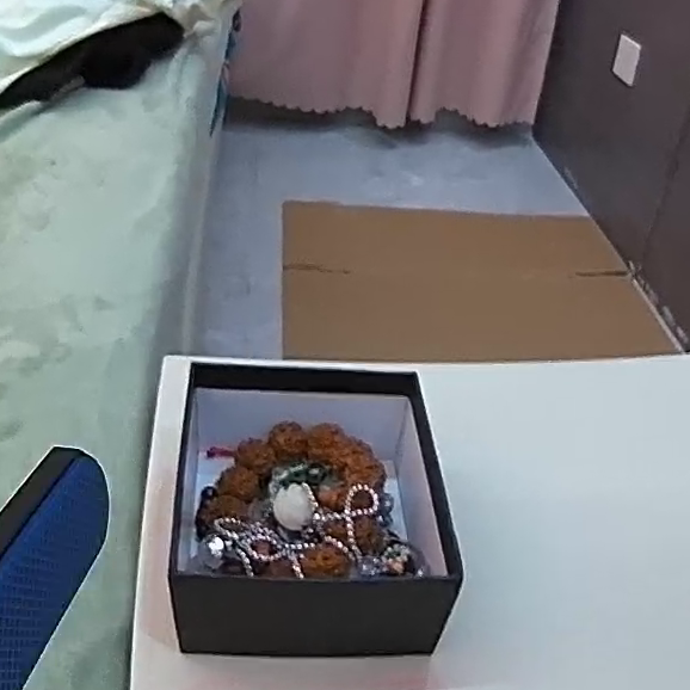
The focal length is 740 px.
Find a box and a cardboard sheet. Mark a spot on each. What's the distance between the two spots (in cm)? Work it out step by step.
Box: at (260, 617), depth ≈ 23.6 cm
Cardboard sheet: at (374, 283), depth ≈ 128.1 cm
Difference across the image ≈ 5.8 cm
Depth difference = 128.1 − 23.6 = 104.5 cm
Distance = √(difference across the image² + depth difference²) = √(5.8² + 104.5²) = 104.7 cm
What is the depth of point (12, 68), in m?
0.660
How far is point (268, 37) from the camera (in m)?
1.635
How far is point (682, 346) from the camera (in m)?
1.221
